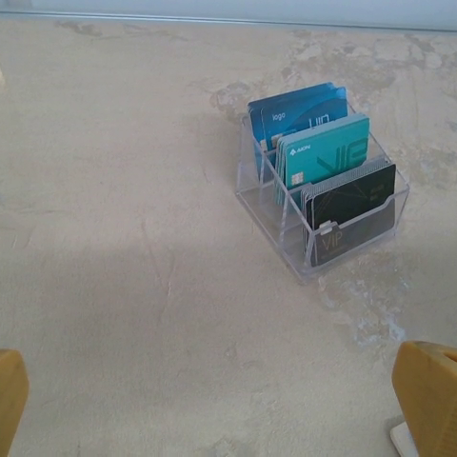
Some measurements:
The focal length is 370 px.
Question: Where should a robot be, right or left of the blue card seen at <301, 109>, to push it away from the side edge of the picture it's nearest?
Answer: right

Question: In a y-up frame laid over the photo, is the y component of the offset vector from the black card seen at <355, 195> toward the blue card seen at <301, 109> negative or positive?
Answer: positive

Question: Suppose the black card seen at <355, 195> gets nudged to the right in the picture; would it end up more centred?
Answer: no

